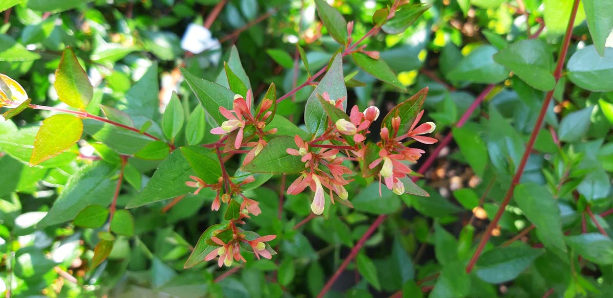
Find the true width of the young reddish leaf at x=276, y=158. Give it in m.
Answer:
0.013 metres
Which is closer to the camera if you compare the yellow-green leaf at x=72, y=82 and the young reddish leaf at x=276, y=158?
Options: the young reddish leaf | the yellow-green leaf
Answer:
the young reddish leaf
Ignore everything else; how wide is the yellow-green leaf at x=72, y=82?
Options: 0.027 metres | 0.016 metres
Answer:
0.016 metres
